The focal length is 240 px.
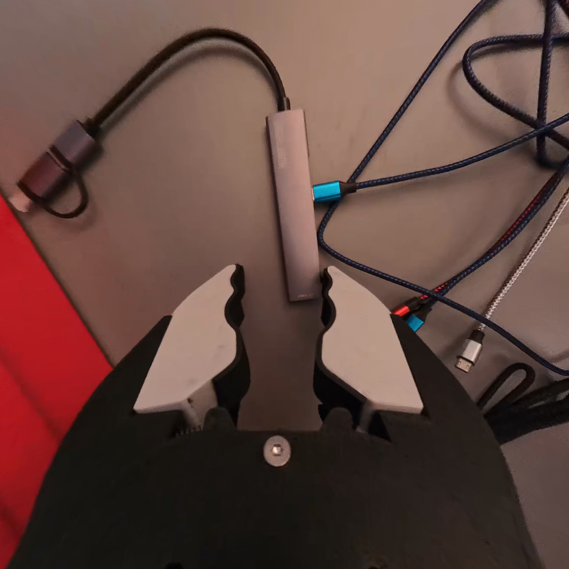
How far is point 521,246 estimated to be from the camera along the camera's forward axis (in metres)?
0.147

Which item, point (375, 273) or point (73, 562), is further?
point (375, 273)

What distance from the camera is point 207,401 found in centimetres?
6.5

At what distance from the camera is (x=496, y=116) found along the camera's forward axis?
13.8 cm

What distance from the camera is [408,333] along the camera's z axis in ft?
0.273

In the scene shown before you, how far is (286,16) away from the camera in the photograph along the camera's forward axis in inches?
5.18

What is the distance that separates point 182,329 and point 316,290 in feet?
0.272

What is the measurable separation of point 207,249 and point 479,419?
0.458 ft

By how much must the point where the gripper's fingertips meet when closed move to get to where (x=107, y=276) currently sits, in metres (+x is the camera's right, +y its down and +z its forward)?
(-0.108, 0.004, 0.002)

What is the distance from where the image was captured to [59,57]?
0.433 ft

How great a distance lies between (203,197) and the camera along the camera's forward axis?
0.465 feet

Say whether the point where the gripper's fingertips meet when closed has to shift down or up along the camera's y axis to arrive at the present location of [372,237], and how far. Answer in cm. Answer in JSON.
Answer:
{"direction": "up", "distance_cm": 2.0}

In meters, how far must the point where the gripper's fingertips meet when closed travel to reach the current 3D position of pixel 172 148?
0.095

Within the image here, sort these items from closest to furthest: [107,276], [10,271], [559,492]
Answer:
1. [10,271]
2. [107,276]
3. [559,492]

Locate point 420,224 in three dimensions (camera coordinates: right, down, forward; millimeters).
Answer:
(83, -36, 145)

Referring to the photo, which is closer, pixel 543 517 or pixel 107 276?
pixel 107 276

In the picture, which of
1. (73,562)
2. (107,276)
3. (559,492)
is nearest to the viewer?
(73,562)

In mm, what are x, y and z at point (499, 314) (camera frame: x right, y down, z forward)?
(136, 19, 152)

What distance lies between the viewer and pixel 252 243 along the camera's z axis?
145mm

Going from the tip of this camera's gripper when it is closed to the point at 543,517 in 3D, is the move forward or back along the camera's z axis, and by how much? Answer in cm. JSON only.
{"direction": "forward", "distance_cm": 2.5}

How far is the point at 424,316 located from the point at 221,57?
7.47 inches

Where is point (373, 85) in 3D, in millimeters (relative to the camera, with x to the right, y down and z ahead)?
(51, -113, 136)

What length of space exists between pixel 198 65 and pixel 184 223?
8.7 centimetres

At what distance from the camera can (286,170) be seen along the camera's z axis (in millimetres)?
136

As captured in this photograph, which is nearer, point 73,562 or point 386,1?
point 73,562

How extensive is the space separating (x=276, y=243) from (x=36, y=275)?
13.3cm

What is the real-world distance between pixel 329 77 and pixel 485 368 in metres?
0.203
